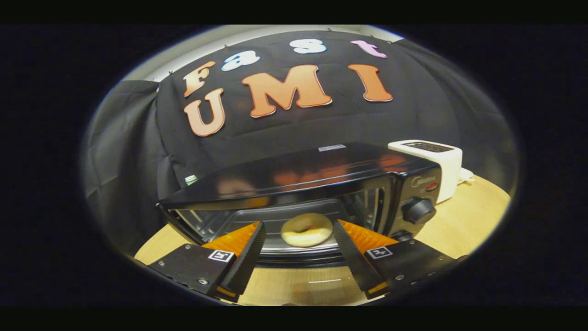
> Determine whether the tray seen at (275, 225) is located at a distance greater than 520 millimeters from the camera.
(A) No
(B) Yes
(A)
> From the tray seen at (275, 225), how far is point (270, 92)?
(A) 1149 millimeters
(B) 382 millimeters
(C) 662 millimeters
(D) 1993 millimeters
(C)
> depth of point (333, 202)
(A) 503 millimeters
(B) 351 millimeters
(C) 1031 millimeters
(D) 720 millimeters
(B)
> distance camera point (388, 72)
(A) 149 millimeters
(B) 227 millimeters
(C) 346 millimeters
(D) 527 millimeters
(D)
> How far does point (333, 202) sit from point (357, 272)?
(A) 139 millimeters
(B) 68 millimeters
(C) 282 millimeters
(D) 34 millimeters
(C)
> I need to know: is point (280, 248) over 100 millimeters from the camera?
(A) No
(B) Yes
(B)
